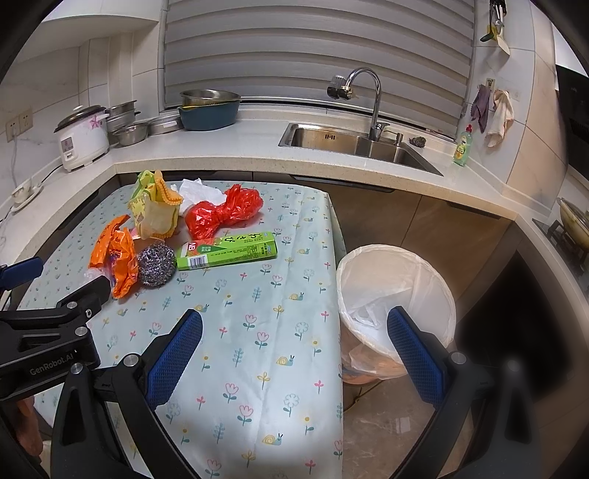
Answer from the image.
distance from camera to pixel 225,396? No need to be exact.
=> 206 mm
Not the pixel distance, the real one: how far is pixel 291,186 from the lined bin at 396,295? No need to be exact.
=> 380 mm
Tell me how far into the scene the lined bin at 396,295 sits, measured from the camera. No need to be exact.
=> 497 mm
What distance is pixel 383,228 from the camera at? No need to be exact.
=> 703 mm
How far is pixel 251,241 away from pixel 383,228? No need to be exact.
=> 496 mm
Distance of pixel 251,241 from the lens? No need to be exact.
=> 361 mm
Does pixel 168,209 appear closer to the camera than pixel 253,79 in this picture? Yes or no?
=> yes
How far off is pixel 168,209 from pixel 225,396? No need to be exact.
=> 278 mm
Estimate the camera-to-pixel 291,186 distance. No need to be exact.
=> 584 mm
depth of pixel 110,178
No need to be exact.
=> 554 mm
